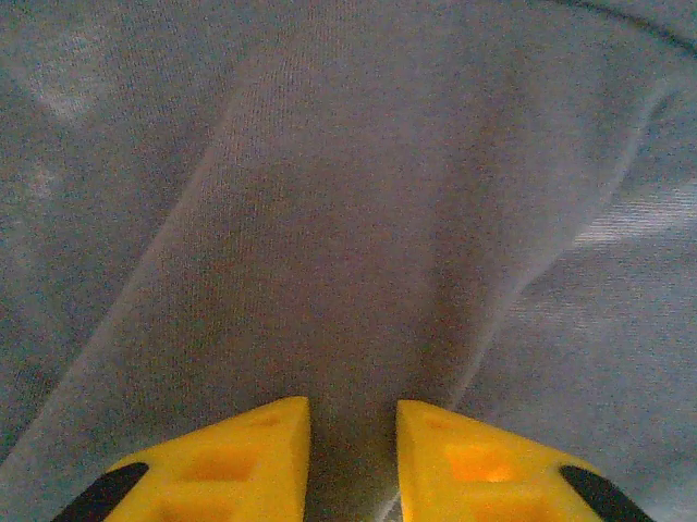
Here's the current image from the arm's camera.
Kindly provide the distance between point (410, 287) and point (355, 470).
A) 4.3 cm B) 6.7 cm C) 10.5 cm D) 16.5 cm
A)
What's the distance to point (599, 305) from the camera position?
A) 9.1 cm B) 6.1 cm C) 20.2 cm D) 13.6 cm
A)
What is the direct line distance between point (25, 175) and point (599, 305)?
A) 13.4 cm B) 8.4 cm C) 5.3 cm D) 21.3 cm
A)
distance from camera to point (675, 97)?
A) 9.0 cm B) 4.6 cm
A)
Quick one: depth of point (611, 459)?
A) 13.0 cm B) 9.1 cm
B)
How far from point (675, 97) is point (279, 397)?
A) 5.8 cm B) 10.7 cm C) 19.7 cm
B)
